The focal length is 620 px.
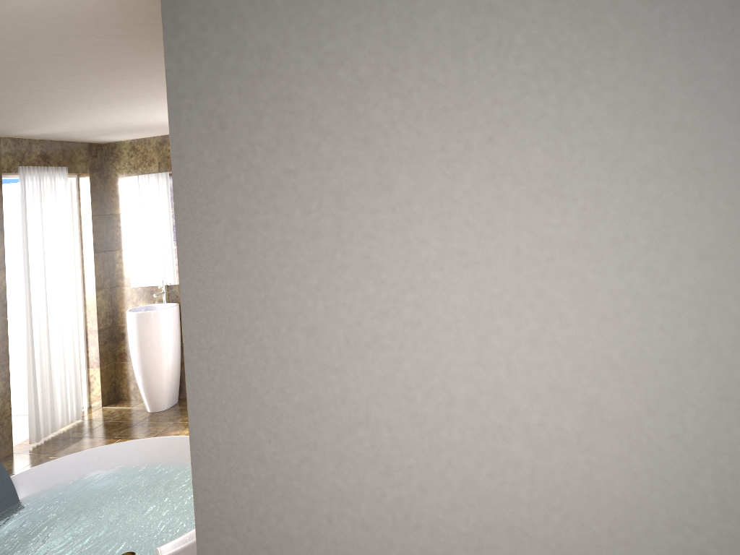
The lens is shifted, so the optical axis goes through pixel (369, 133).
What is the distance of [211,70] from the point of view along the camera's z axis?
162 cm

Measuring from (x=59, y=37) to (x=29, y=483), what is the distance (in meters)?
3.11

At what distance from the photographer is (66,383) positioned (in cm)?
543

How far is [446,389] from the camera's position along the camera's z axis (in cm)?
140

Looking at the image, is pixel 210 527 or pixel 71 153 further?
pixel 71 153

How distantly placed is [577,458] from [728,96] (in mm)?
817

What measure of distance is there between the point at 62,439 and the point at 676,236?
545 centimetres

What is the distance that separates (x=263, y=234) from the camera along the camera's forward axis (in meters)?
1.55

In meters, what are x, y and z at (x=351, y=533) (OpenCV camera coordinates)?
(-0.04, 0.92, 1.44)

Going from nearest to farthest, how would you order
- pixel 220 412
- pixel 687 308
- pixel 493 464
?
1. pixel 687 308
2. pixel 493 464
3. pixel 220 412

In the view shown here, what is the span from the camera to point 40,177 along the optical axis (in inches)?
213

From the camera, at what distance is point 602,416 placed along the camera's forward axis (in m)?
1.31

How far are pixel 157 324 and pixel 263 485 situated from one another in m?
4.41

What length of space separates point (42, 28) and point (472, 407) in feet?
6.70

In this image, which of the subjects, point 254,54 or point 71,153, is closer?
point 254,54

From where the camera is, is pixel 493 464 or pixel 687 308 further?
pixel 493 464

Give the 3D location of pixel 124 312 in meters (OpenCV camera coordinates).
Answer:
(-2.38, 1.74, 6.07)

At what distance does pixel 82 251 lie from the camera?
19.7 feet

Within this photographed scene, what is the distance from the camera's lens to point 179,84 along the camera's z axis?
164cm

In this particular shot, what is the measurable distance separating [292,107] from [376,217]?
0.35 meters

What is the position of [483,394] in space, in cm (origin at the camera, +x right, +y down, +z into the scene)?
(25, 58, 138)

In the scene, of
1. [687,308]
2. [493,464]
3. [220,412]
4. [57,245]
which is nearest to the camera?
[687,308]

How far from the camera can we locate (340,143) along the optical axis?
1.51 metres
